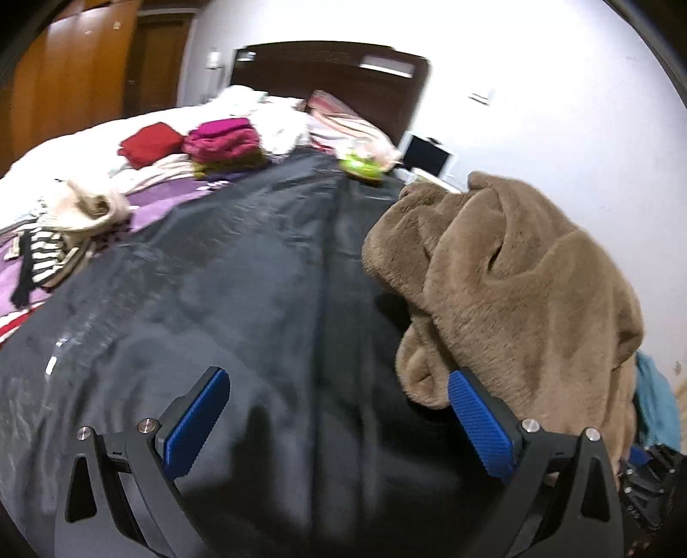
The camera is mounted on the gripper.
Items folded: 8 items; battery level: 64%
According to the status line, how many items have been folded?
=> 8 items
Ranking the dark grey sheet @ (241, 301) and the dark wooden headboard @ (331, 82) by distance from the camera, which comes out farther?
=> dark wooden headboard
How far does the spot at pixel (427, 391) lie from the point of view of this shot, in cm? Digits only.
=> 13.1
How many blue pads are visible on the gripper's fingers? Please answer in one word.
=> Two
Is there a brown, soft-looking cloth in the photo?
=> Yes, there is a brown, soft-looking cloth in the photo.
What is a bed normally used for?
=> A bed is normally used for sleeping or resting.
